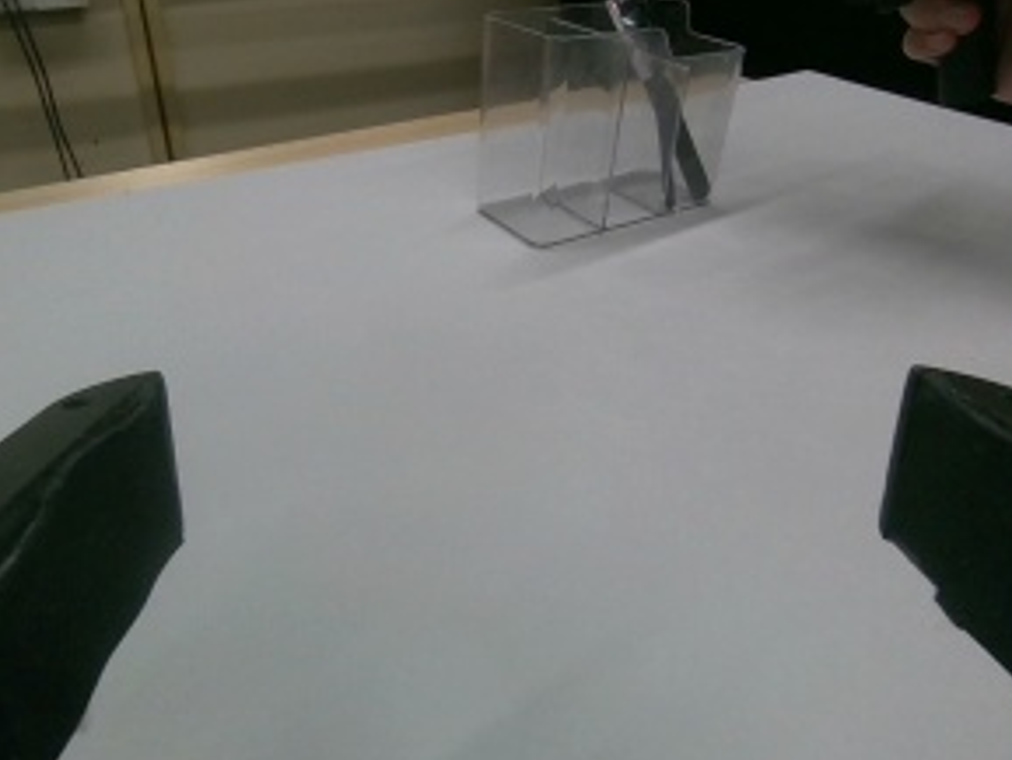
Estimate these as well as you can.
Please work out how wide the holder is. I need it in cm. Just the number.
13.1
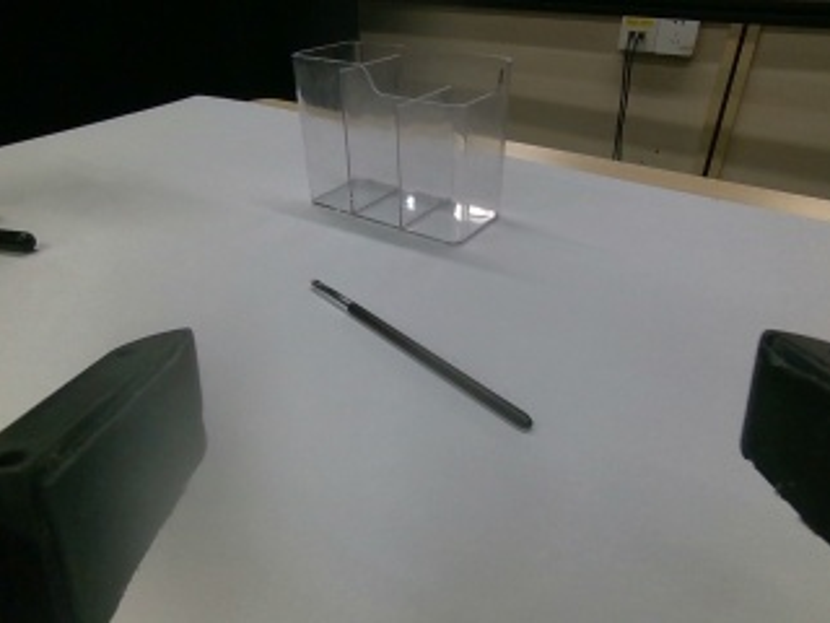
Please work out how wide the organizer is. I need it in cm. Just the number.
13.2
